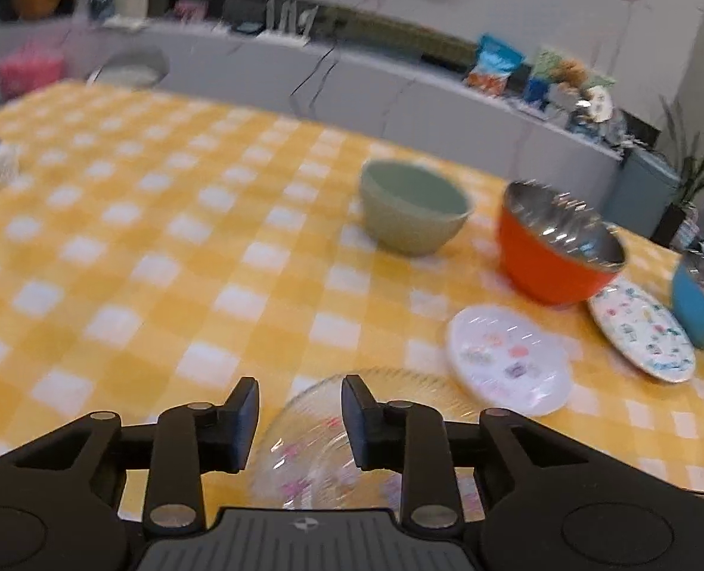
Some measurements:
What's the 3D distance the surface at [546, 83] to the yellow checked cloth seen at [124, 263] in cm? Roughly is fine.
191cm.
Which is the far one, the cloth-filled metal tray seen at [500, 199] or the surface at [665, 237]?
Cloth-filled metal tray not visible.
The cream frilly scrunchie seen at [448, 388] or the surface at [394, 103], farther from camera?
Not in view.
